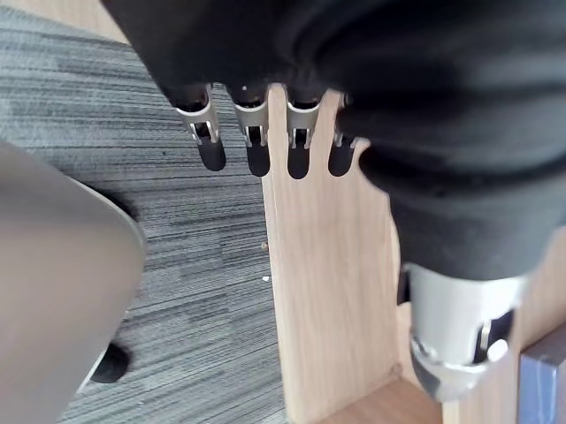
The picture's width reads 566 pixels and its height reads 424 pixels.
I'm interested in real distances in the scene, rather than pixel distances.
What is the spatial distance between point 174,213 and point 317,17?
575 mm

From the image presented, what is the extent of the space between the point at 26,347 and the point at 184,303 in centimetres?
52.0

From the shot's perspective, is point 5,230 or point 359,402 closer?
point 5,230

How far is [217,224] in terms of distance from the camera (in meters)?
0.604

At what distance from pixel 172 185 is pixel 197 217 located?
0.082 metres

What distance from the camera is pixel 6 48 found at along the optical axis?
16.96 inches

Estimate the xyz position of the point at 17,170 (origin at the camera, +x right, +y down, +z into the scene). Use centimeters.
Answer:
(-11.9, -2.2, 11.6)

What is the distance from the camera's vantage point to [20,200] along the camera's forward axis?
0.107 meters

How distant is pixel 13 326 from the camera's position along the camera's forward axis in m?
0.091

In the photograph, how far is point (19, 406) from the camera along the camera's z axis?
0.085 m

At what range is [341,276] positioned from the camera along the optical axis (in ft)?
2.243

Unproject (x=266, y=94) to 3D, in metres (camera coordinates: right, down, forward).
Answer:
(-0.011, -0.055, 0.118)

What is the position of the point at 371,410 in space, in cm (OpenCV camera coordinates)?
(20.0, 47.4, 67.0)

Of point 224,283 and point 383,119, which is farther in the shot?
point 224,283

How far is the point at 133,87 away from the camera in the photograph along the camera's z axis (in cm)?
51.9

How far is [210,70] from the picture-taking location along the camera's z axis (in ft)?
0.214

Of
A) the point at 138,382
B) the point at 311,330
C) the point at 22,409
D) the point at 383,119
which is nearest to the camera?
the point at 383,119

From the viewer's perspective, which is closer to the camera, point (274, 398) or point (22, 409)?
point (22, 409)

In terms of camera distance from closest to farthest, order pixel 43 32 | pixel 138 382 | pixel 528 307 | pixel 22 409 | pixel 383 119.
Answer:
pixel 383 119 → pixel 22 409 → pixel 528 307 → pixel 43 32 → pixel 138 382

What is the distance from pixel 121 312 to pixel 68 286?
0.124 ft

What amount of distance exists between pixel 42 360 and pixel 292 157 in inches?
5.69

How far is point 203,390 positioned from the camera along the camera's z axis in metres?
0.601

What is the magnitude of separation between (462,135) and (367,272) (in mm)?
724
